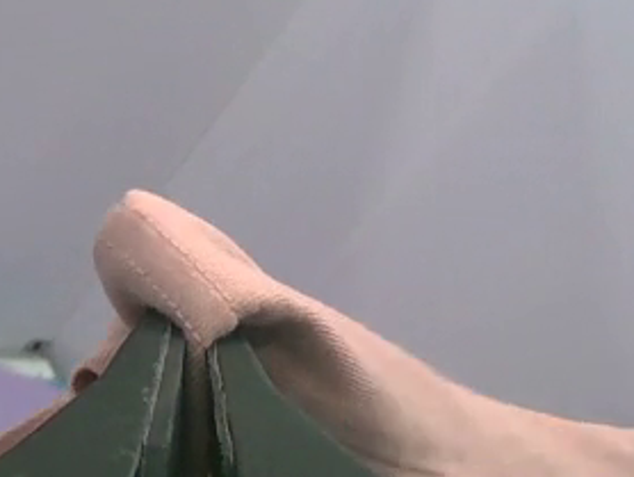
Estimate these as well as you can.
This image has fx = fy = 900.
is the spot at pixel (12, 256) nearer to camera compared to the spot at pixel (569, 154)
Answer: no
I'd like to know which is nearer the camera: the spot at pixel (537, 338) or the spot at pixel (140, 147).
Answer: the spot at pixel (537, 338)
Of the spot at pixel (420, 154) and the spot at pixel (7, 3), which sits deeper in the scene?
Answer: the spot at pixel (420, 154)
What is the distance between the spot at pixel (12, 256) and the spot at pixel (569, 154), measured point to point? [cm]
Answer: 61.4 centimeters
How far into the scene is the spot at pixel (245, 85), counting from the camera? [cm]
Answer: 106.1 centimeters
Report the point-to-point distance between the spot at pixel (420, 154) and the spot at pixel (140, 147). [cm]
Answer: 32.4 centimeters
